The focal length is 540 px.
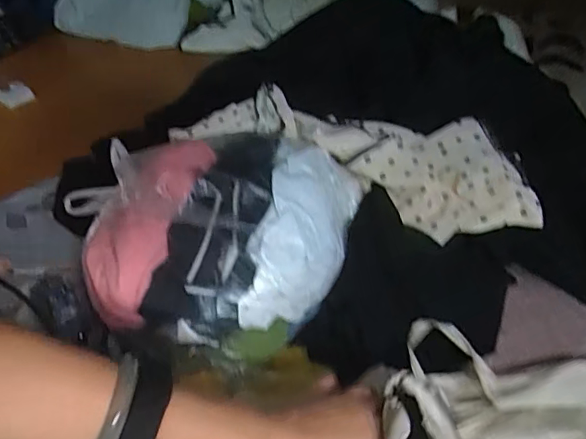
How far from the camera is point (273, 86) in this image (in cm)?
70.1

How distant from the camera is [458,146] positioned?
0.612 m

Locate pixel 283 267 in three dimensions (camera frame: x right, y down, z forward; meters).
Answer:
(-0.009, 0.047, 0.526)

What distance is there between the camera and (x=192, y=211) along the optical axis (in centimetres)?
53.0

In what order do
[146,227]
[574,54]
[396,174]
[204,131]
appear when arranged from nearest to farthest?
[146,227], [396,174], [204,131], [574,54]

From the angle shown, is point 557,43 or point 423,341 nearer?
point 423,341

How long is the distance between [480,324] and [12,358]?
1.578ft

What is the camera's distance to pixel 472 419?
467 millimetres

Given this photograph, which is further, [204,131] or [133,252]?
[204,131]

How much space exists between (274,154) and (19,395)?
34.8 centimetres

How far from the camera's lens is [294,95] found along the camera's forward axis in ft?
2.210

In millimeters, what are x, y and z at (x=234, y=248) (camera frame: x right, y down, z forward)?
(-58, 29, 529)

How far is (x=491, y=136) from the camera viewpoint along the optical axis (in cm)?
61.6

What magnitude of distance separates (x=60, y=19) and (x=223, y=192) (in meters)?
1.241

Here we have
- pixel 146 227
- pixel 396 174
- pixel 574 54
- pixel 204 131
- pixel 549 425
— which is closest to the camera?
pixel 549 425

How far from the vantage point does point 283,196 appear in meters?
0.548

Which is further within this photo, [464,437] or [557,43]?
[557,43]

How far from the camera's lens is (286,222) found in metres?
0.540

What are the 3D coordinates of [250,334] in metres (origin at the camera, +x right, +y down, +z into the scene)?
(-0.043, 0.115, 0.537)

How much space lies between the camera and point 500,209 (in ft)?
1.848

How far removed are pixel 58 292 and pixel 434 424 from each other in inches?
17.00

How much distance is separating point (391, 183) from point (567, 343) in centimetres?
23.5

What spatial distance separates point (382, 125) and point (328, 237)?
0.563 ft
